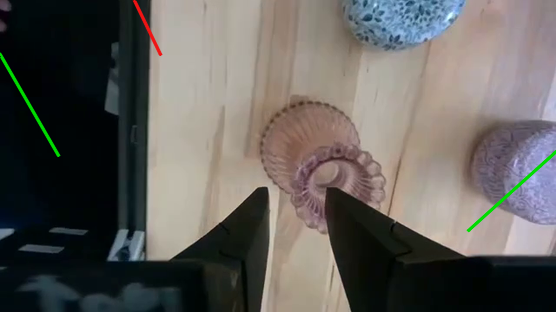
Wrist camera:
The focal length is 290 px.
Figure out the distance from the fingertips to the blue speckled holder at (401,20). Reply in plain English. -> Straight-line range from the fingertips to the blue speckled holder at (401,20): 11.9 centimeters.
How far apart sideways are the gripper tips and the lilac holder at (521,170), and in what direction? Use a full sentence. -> To be in line with the lilac holder at (521,170), the fingertips should slide 13.3 centimeters to the right.
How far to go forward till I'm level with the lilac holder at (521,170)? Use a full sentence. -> Moving straight along its axis, the tool tip reaches the level of the lilac holder at (521,170) after 5.6 centimeters.
